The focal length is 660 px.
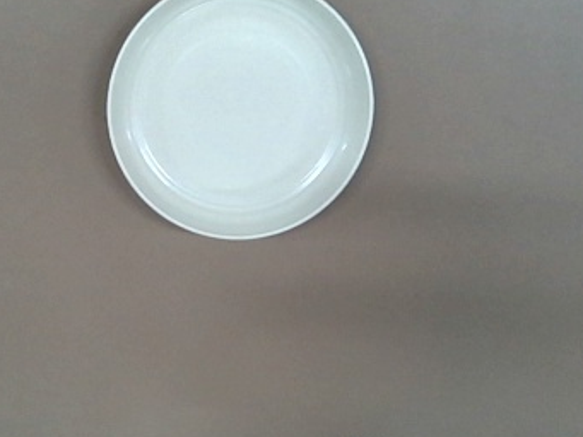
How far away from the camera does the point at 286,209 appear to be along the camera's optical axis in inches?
20.89

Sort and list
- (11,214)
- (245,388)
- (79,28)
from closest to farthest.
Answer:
(79,28), (11,214), (245,388)

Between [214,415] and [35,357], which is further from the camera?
[214,415]

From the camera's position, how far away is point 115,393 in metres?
0.566

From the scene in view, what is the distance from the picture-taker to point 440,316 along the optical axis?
0.588 meters

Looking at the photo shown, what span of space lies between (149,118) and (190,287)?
5.75 inches

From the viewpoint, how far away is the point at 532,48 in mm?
535

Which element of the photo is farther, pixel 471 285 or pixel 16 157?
pixel 471 285

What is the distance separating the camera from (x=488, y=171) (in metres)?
0.558

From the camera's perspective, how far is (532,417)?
63.1 centimetres

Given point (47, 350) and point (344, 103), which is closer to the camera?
point (344, 103)

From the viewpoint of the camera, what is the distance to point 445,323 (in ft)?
1.939

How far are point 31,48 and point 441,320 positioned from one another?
1.325 feet

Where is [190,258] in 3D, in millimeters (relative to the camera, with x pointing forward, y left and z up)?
(542, 84, -33)

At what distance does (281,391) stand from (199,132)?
0.242 metres

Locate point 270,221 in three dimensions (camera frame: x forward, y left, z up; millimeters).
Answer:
(529, 18, -2)

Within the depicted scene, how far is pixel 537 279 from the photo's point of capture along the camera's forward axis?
59.1 centimetres

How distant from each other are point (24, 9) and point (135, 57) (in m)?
0.091

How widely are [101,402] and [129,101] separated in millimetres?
267

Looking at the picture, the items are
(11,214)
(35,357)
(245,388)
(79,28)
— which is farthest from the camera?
(245,388)

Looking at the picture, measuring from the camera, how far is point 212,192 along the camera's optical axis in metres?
0.523

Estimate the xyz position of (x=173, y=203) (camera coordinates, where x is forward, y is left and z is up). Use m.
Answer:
(0.512, 0.093, 0.011)

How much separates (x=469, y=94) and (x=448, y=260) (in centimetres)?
13.7
